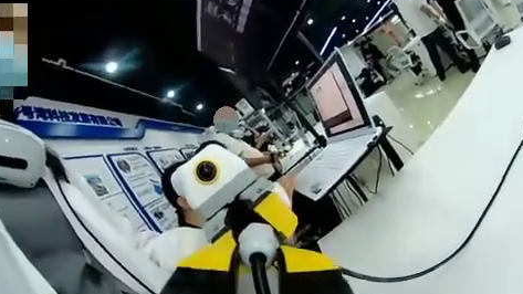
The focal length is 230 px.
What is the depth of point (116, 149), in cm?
216.8
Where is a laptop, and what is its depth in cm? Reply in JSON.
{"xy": [348, 128], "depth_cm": 69.4}
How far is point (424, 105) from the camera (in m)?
2.738
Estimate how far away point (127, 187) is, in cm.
191.8
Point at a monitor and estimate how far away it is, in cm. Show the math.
Location: (334, 93)
Endpoints: (323, 65), (350, 131)
Size in pixels = √((350 - 323)² + (131 - 65)²) = 71 px
Real size ≈ 22.2 cm
Depth = focal length · real size / size in pixels = 230 · 22.2 / 71 = 71.9 cm
